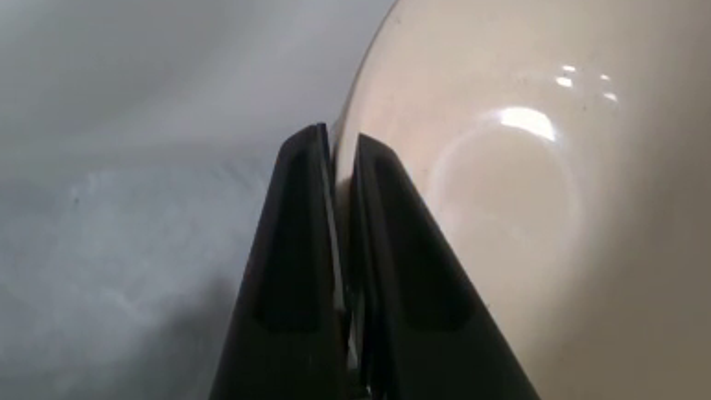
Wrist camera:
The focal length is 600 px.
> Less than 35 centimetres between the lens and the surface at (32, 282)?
No.
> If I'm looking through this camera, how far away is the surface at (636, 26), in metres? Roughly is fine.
0.16 metres.
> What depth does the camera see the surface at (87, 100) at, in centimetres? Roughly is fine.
42 centimetres.
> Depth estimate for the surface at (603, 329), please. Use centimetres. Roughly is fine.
18 centimetres.
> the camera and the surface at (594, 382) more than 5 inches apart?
Yes.
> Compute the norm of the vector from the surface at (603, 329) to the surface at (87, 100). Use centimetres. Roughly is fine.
37 centimetres.
